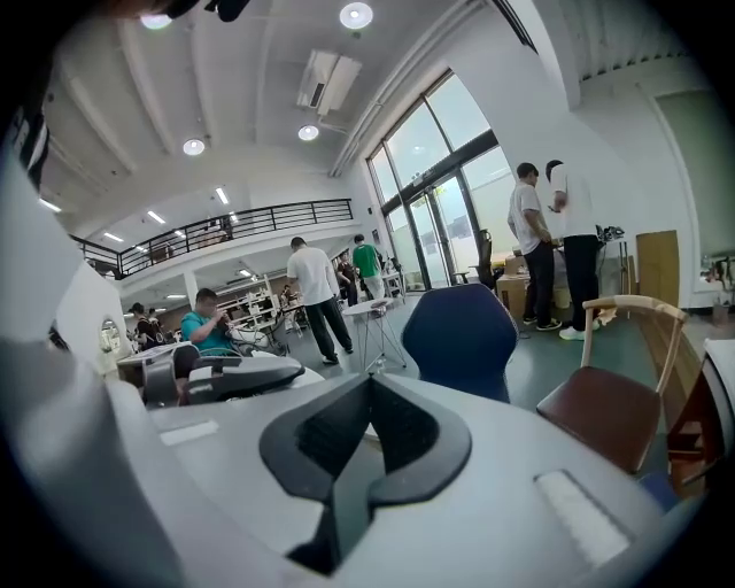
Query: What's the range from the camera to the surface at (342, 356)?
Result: The depth is 203.1 cm.
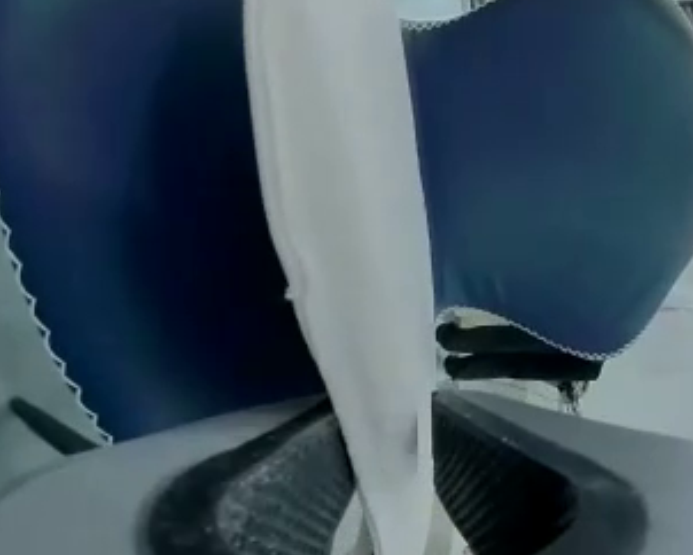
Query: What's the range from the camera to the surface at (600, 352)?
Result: The depth is 35.1 cm.
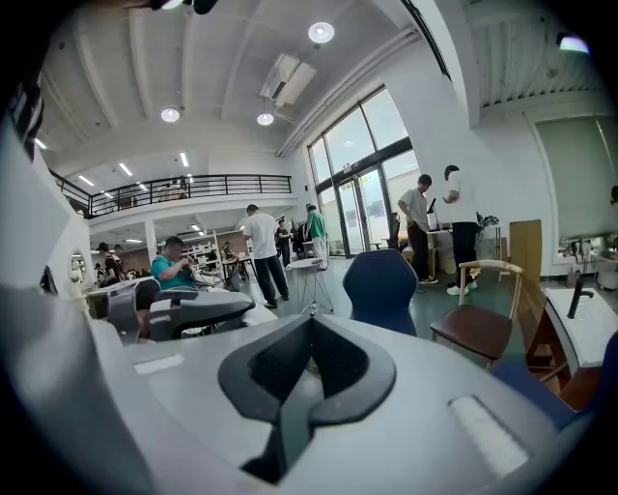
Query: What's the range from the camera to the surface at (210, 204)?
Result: The depth is 386.1 cm.
